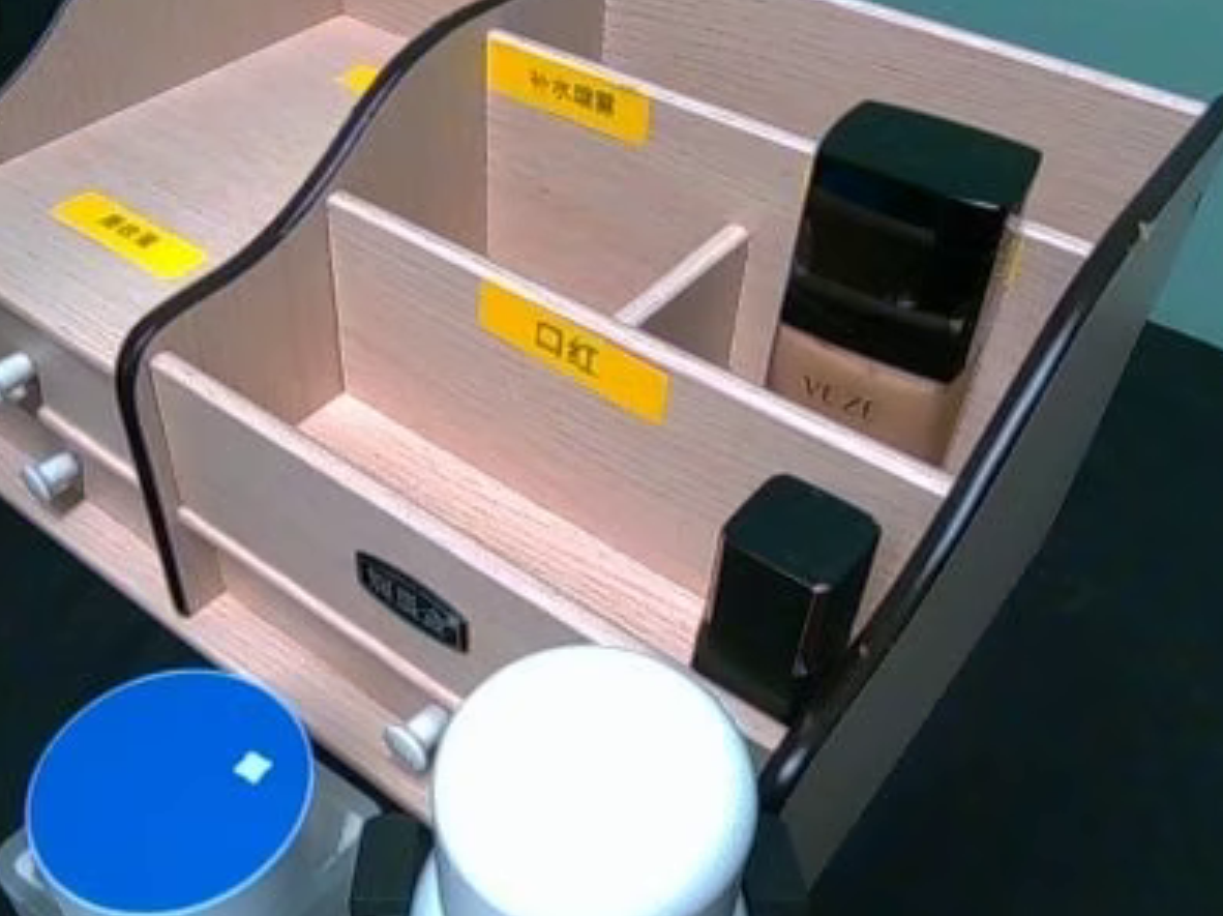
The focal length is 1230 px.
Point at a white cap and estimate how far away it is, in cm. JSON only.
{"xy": [597, 802], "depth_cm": 12.4}
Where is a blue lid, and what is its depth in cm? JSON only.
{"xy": [169, 793], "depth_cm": 22.8}
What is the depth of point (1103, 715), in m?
0.308
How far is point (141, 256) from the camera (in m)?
0.308
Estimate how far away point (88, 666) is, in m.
0.315
